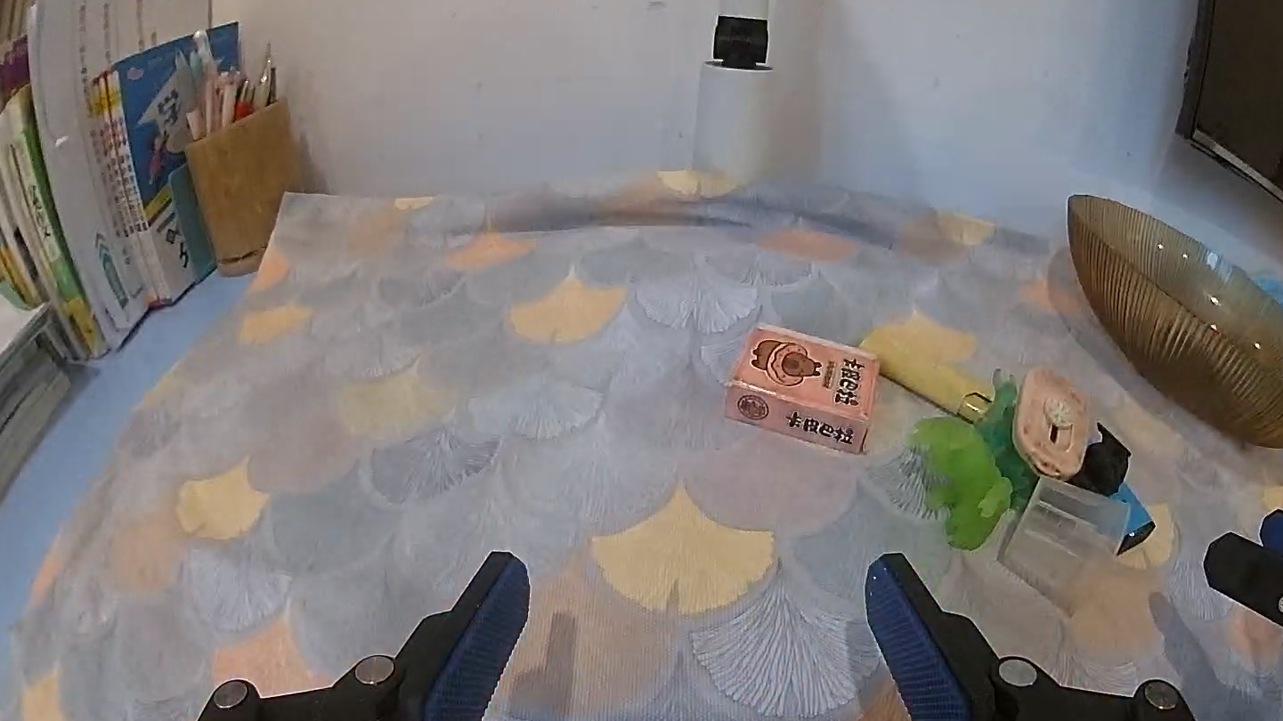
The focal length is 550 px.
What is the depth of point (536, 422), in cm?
20.6
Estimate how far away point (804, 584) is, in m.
0.160
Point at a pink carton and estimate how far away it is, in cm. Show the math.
Position in the image: (799, 385)
Endpoints: (735, 368), (873, 407)
Span in the image = √((873 - 735)² + (407 - 368)²) = 143 px
Real span ≈ 5.4 cm
Distance from the camera = focal length × real span / span in the image = 550 × 5.4 / 143 = 20.8 cm
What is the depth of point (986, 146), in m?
0.360
